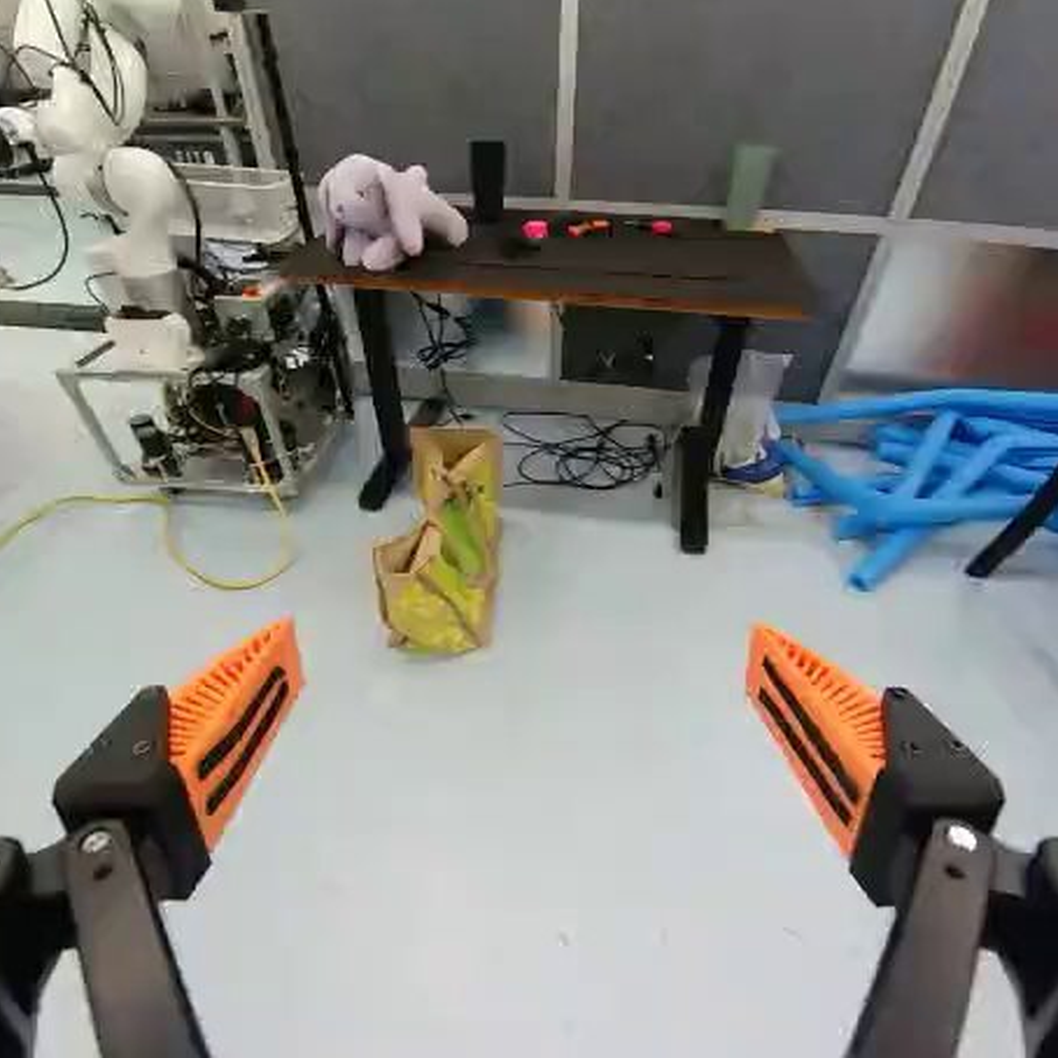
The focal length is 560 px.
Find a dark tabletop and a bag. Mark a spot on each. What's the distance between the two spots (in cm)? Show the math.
Dark tabletop: pixel (621, 271), depth ≈ 112.1 cm
Bag: pixel (441, 553), depth ≈ 109.5 cm
Difference in the image plane ≈ 67.0 cm
Depth difference = 112.1 - 109.5 = 2.6 cm
Total distance = √(difference in the image plane² + depth difference²) = √(67.0² + 2.6²) = 67.1 cm
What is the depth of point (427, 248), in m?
1.231
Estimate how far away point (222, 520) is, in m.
1.489
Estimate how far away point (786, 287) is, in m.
1.072
